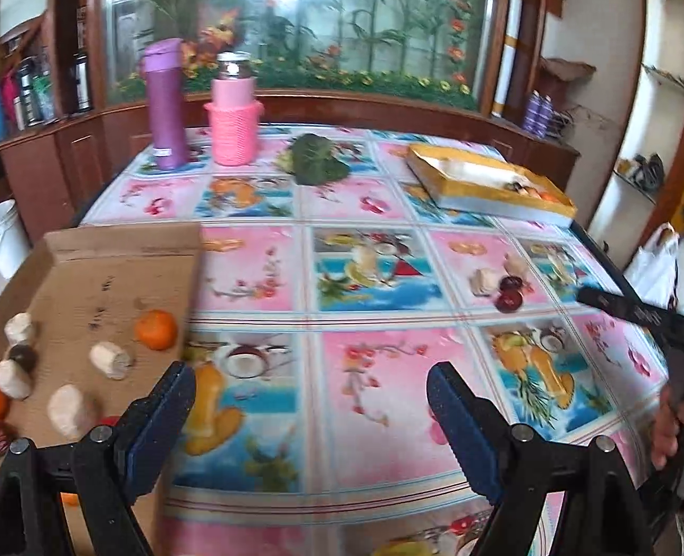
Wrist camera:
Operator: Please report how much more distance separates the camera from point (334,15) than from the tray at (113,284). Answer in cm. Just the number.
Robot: 78.6
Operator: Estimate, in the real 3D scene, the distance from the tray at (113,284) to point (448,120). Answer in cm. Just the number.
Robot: 150.0
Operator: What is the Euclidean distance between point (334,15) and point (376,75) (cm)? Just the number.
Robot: 34.1
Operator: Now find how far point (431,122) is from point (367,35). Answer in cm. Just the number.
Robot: 49.5
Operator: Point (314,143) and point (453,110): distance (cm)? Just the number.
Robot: 119.1
